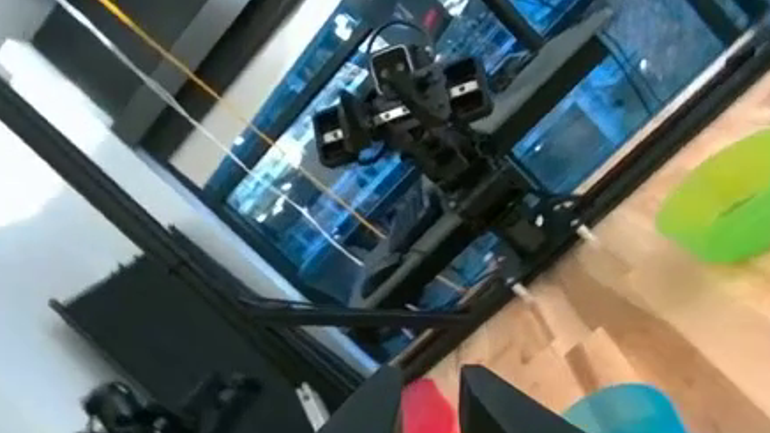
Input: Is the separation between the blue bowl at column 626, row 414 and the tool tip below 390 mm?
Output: Yes.
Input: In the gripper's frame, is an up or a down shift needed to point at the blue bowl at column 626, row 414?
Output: Down.
